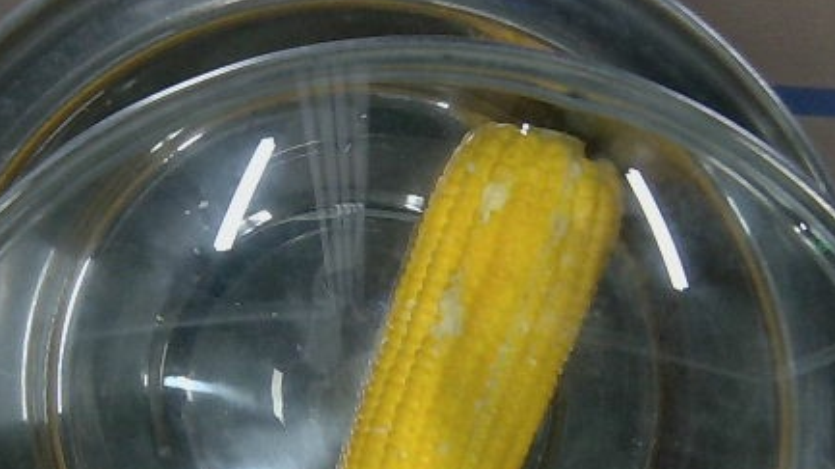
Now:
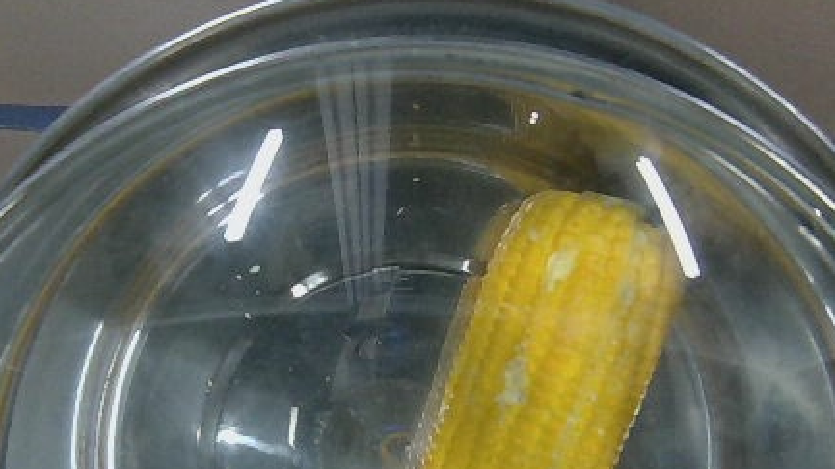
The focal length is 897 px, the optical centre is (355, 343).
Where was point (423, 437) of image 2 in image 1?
[364, 370]
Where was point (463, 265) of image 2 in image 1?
[405, 200]
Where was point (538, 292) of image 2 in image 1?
[474, 223]
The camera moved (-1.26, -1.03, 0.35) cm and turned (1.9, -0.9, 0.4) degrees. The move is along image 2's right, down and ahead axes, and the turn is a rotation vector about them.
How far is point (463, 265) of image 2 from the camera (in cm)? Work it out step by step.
In image 1: (405, 200)
Lens distortion: small
With the camera's turn undone = (405, 200) rotated by (-1.9, 0.9, -0.4) degrees = (418, 230)
Shift in x = 418 - 463 = -45 px
Pixels from centre = 418 - 355 = 63 px
Depth = (focal length * move right - pixels from centre * move ahead) / shift = (897 * (-1.26) - 63 * 0.35) / (-45) = (-1130.22 - 22.05) / (-45) = -1152.27 / (-45) = 25.6 cm
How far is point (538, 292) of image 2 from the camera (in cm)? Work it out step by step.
In image 1: (474, 223)
Lens distortion: small
With the camera's turn undone = (474, 223) rotated by (-1.9, 0.9, -0.4) degrees = (487, 252)
Shift in x = 487 - 538 = -51 px
Pixels from centre = 487 - 355 = 132 px
Depth = (focal length * move right - pixels from centre * move ahead) / shift = (897 * (-1.26) - 132 * 0.35) / (-51) = (-1130.22 - 46.2) / (-51) = -1176.42 / (-51) = 23.1 cm
